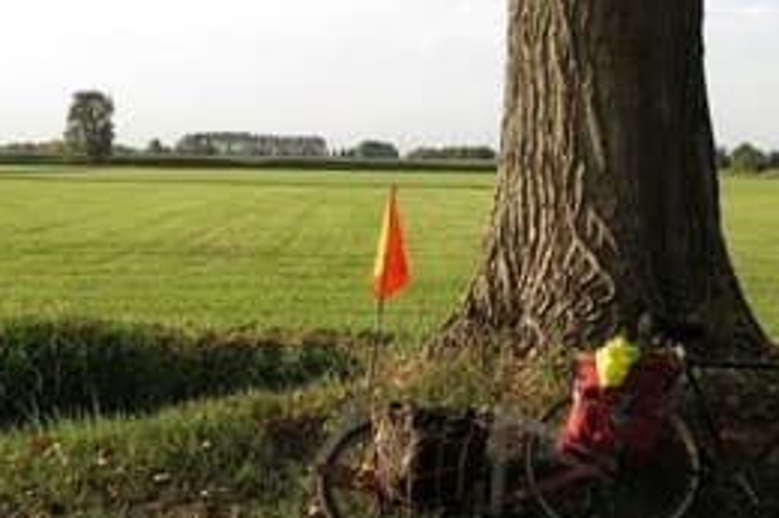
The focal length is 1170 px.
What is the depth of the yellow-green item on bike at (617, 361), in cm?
552.9
